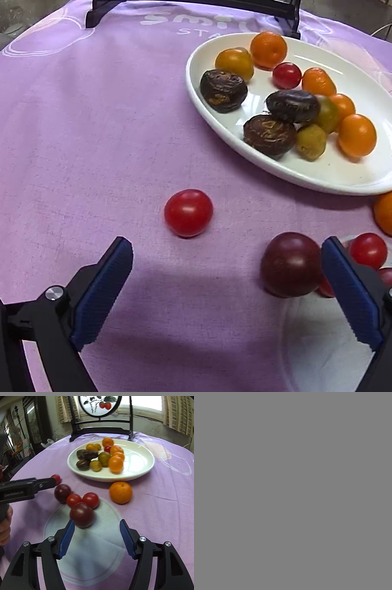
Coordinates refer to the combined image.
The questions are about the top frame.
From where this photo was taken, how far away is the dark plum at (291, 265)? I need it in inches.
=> Approx. 5.1 inches
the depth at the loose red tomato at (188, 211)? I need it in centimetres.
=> Approx. 14.8 centimetres
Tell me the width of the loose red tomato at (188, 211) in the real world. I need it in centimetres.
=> Approx. 3.1 centimetres
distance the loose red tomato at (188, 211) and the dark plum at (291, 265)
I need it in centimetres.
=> Approx. 6.6 centimetres
